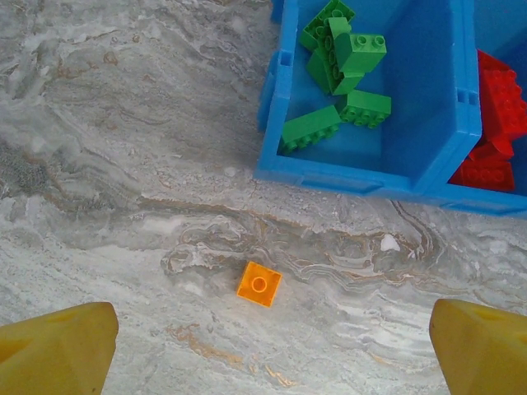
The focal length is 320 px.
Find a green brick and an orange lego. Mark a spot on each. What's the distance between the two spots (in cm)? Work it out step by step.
Green brick: pixel (359, 107), depth ~ 32.1 cm
Orange lego: pixel (260, 281), depth ~ 28.4 cm
Gap across the image ~ 19.1 cm
Depth gap = 32.1 - 28.4 = 3.7 cm
Distance = sqrt(gap across the image**2 + depth gap**2) = sqrt(19.1**2 + 3.7**2) = 19.5 cm
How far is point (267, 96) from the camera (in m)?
0.260
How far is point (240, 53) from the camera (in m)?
0.351
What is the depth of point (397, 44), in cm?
35.2
